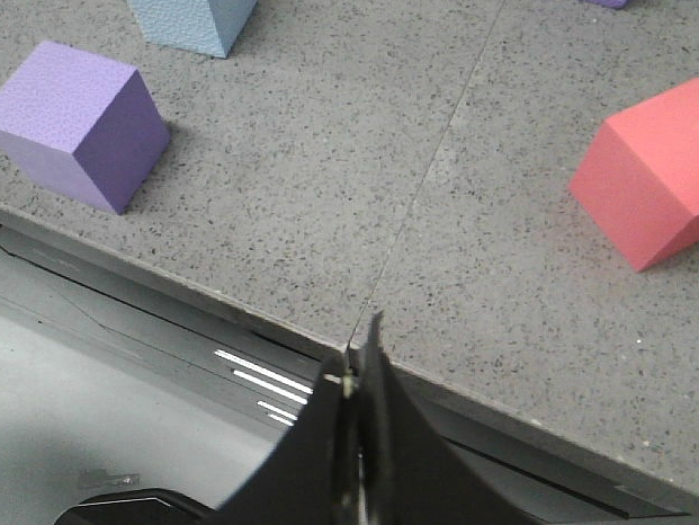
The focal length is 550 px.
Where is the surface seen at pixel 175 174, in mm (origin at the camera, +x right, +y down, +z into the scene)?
(-105, -53, 332)

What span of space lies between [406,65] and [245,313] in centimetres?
19.6

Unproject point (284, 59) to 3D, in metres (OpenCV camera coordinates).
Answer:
(-0.044, -0.137, 0.371)

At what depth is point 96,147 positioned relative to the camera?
281mm

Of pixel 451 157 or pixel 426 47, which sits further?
pixel 426 47

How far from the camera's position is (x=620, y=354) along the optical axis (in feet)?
0.92

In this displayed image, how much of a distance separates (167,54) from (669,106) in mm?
305

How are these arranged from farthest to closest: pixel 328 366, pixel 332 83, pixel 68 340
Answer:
pixel 68 340, pixel 332 83, pixel 328 366

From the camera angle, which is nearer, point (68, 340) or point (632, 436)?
point (632, 436)

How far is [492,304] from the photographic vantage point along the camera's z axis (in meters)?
0.29

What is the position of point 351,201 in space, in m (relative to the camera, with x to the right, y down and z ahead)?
(0.001, -0.036, 0.322)

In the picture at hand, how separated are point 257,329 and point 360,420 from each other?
0.749 feet

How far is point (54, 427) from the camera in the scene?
3.728 ft

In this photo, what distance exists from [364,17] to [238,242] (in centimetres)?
19.1

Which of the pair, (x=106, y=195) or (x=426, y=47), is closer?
(x=106, y=195)

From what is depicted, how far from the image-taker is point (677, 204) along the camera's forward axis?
251 millimetres

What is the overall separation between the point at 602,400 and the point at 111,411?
1.09m

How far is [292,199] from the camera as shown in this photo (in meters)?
0.32

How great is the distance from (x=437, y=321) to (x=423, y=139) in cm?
11.8

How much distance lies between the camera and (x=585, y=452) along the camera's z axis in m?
0.27

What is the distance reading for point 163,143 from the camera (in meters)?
0.34

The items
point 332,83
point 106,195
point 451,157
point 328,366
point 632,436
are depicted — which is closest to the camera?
point 328,366

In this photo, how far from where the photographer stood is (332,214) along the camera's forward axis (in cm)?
31.8
